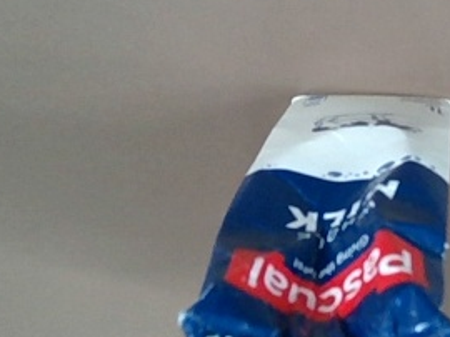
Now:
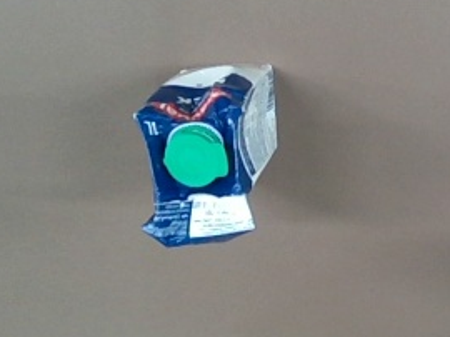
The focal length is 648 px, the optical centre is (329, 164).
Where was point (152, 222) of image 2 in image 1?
out of view
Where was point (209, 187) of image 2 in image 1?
out of view
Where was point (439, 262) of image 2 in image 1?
out of view
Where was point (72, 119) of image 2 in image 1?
[110, 156]
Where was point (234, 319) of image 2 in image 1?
out of view
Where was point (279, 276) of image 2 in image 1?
out of view
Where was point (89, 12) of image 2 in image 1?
out of view
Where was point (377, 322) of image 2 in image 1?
out of view
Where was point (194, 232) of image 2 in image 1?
out of view
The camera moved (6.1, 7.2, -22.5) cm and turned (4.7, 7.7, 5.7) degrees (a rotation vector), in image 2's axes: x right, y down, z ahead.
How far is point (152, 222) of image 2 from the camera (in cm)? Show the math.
Same point in image 1: out of view, so can't triangulate
Depth by eye ≈ 35.0 cm
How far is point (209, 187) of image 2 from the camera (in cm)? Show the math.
Same point in image 1: out of view, so can't triangulate
Depth by eye ≈ 34.8 cm
